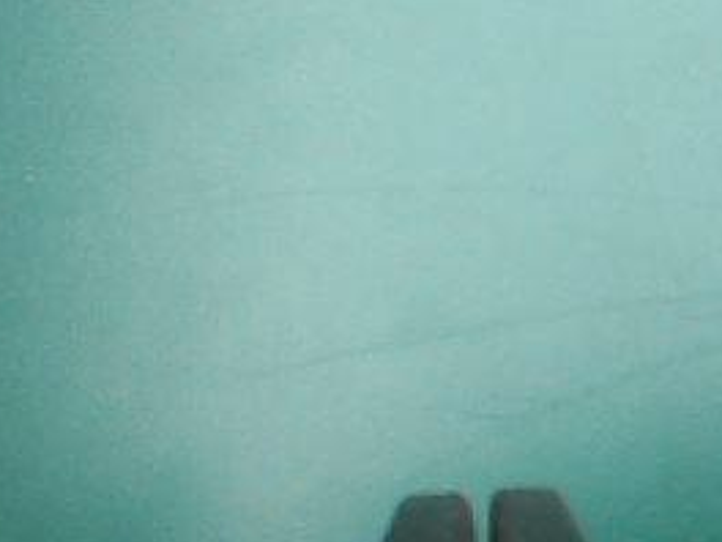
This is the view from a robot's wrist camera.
> Find the depth of the spot at (717, 387). Give it in meters.
0.266 m
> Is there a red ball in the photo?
No, there isn't.
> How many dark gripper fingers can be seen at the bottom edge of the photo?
There are two dark gripper fingers.
> Determine whether the spot seen at (701, 56) is positioned at a distance of less than 0.5 m from the camera.
yes
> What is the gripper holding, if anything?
Nothing that can be seen.
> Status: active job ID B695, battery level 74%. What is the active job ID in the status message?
The active job ID is B695.
> How far is the spot at (422, 401) from where the picture was taken? Give it in meters.
0.251 m
